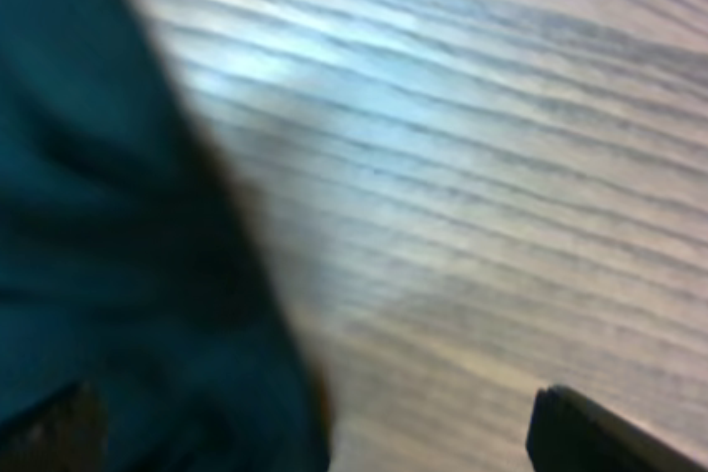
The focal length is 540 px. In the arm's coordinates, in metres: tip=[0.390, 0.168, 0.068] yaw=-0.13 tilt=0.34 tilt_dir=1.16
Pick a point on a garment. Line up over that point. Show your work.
Garment: at (24, 260)
Going straight down, the gripper lands at: (293, 301)
Error right in the picture ≈ -0.081 m
Error up in the picture ≈ 0.014 m
Picture right, in the arm's axes = (cos(yaw), sin(yaw)) = (cos(-0.13), sin(-0.13)) = (0.992, -0.130)
Picture up, in the arm's axes = (-sin(yaw), cos(yaw)) = (0.130, 0.992)
Move = error right × picture right + error up × picture up = -0.081 × (0.992, -0.130) + 0.014 × (0.130, 0.992) = (-0.079, 0.024) m
Goal = tip + move = (0.390, 0.168) + (-0.079, 0.024) = (0.311, 0.192) m
Distance to move = √((-0.079)² + 0.024²) = 0.083 m
Lined up before the move (within 0.02 m)? 0.083 ≥ 0.02, so no
